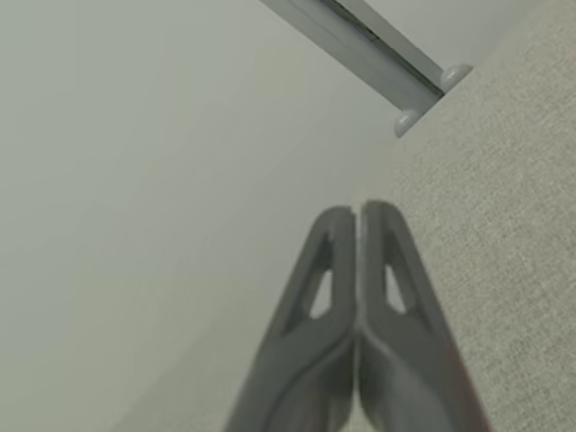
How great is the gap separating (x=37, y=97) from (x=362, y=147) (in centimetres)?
35.5

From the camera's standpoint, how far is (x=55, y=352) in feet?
3.221

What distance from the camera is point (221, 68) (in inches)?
28.85

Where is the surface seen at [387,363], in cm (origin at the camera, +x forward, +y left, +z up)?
(7.5, -1.1, -1.6)

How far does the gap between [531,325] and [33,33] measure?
0.638 m

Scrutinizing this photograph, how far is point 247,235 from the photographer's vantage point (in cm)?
85.7

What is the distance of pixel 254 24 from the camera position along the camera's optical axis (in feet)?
2.307

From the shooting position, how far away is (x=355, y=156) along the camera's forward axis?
78.6 centimetres

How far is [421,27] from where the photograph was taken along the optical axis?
69.7 centimetres

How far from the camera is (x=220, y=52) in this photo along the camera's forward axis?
2.372 ft

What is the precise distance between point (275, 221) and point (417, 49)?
0.887 feet

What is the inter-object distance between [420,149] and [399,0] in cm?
34.5

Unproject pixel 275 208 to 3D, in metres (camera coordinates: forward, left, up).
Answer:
(0.833, 0.015, 0.009)

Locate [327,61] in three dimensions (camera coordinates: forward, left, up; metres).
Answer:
(0.723, -0.041, 0.163)

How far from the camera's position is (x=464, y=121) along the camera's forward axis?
35.9 centimetres

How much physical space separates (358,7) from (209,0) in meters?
0.150

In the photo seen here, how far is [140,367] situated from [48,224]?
0.838 ft

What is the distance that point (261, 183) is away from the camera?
32.07 inches
